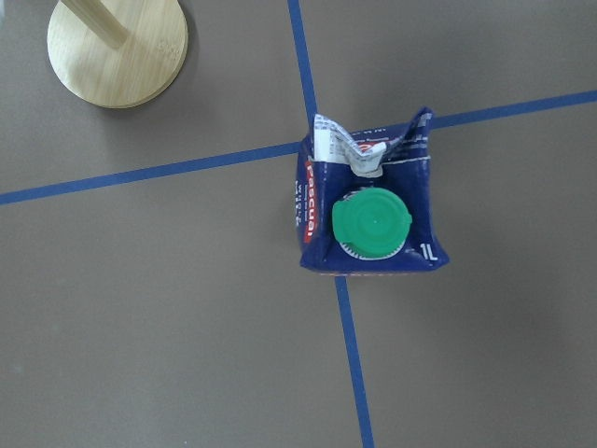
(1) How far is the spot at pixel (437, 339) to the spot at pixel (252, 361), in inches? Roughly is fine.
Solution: Best guess: 6 in.
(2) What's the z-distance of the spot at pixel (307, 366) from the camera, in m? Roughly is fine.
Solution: That's 0.38 m.
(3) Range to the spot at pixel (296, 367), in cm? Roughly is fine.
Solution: The depth is 38 cm.
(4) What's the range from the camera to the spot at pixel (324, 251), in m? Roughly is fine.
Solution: Roughly 0.20 m from the viewpoint.
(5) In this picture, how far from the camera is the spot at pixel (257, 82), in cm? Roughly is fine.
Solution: That's 39 cm.
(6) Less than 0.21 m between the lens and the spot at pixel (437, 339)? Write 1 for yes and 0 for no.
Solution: 0
